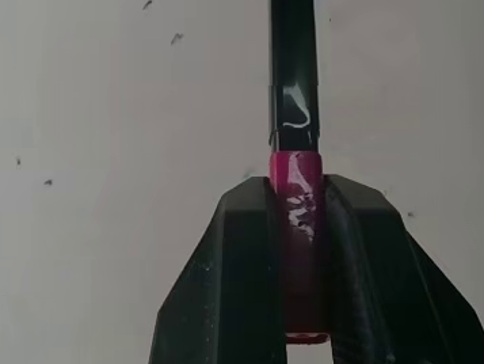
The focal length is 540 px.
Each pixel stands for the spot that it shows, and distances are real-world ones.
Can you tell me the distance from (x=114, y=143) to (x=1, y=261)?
5.5cm

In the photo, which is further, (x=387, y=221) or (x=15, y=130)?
(x=15, y=130)

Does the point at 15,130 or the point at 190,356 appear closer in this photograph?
the point at 190,356

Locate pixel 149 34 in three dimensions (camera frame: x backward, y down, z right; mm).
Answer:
(-212, -59, -37)

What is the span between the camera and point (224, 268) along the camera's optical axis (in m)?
0.070

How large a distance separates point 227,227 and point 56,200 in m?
0.126

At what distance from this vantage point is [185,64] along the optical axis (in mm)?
198

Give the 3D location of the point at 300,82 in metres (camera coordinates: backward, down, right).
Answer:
(-0.098, -0.019, 0.011)

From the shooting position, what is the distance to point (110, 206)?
17.8 cm

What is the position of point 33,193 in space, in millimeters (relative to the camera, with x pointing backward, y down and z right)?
(-191, 4, -74)

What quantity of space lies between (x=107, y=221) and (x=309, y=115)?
100 millimetres

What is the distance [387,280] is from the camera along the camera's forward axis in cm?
6.8

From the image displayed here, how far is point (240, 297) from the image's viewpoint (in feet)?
0.217

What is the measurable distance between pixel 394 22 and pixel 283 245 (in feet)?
0.396

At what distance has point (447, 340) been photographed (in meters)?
0.063

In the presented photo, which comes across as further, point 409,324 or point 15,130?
point 15,130

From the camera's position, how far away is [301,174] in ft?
0.304

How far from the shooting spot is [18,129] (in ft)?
0.685

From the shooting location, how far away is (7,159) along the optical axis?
0.203 meters

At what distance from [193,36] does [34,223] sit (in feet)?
0.296

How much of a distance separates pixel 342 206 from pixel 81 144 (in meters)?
0.137
